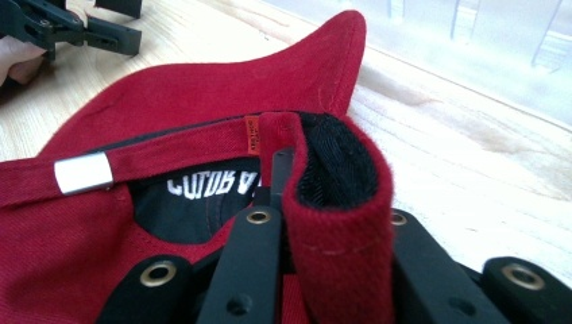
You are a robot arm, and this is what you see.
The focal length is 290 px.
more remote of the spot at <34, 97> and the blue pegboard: Not in the image
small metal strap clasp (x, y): <82, 170>
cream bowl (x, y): Can't see any cream bowl
